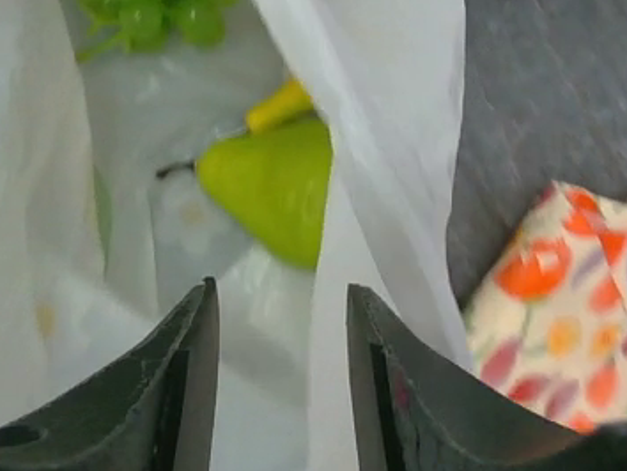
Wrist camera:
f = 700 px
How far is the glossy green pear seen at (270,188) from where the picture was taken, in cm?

32.1

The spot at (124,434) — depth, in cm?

7.6

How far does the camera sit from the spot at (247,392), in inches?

15.0

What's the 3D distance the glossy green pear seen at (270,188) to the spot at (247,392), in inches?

4.9

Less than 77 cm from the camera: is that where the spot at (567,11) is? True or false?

True

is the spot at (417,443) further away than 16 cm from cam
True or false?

False

